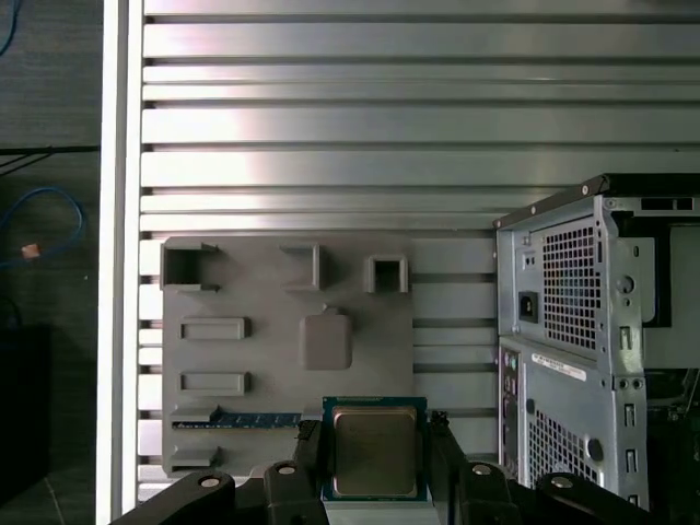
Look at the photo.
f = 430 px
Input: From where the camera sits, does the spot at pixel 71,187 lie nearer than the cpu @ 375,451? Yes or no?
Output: no
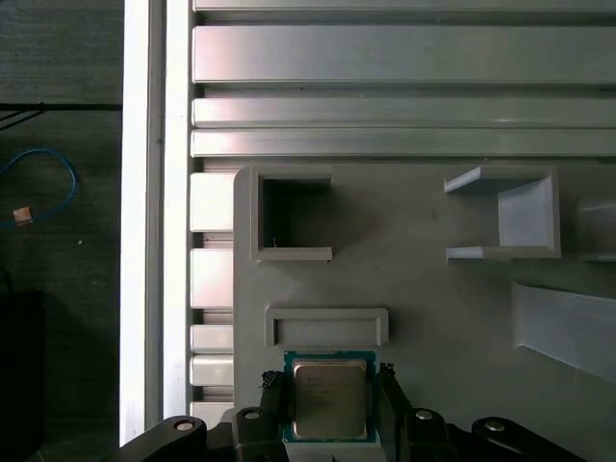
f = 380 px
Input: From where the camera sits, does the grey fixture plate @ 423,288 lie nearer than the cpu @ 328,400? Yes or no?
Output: no
